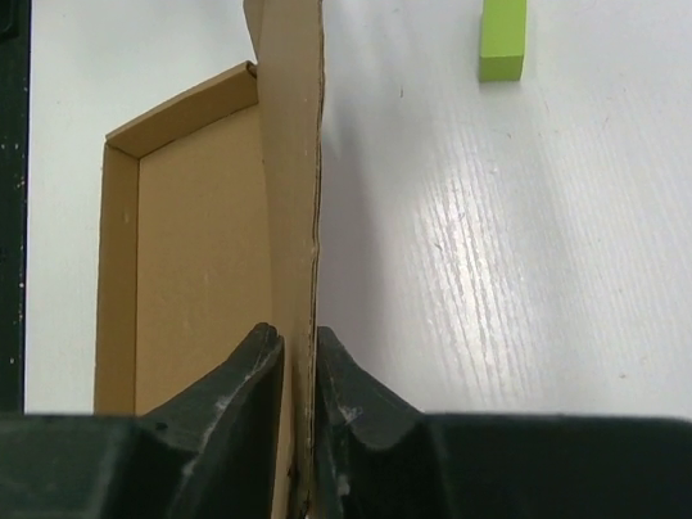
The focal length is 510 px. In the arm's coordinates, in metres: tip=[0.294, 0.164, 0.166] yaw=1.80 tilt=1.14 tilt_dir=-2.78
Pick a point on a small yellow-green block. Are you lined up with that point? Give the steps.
Small yellow-green block: at (503, 31)
Going straight down, the gripper lands at: (369, 369)
Error right in the image ≈ 0.091 m
Error up in the image ≈ 0.191 m
Image right, in the arm's axes = (cos(yaw), sin(yaw)) = (cos(1.80), sin(1.80)) = (-0.227, 0.974)
Image up, in the arm's axes = (-sin(yaw), cos(yaw)) = (-0.974, -0.227)
Move = error right × image right + error up × image up = 0.091 × (-0.227, 0.974) + 0.191 × (-0.974, -0.227) = (-0.207, 0.045) m
New position = tip + move = (0.294, 0.164) + (-0.207, 0.045) = (0.087, 0.209) m
Distance to move = √((-0.207)² + 0.045²) = 0.212 m
Lined up (within 0.02 m)? 0.212 ≥ 0.02, so no
